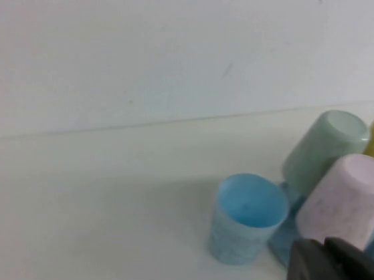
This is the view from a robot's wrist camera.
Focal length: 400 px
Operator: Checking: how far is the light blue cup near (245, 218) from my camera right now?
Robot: 489 mm
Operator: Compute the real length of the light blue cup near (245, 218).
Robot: 104 mm
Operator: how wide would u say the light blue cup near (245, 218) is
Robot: 69 mm
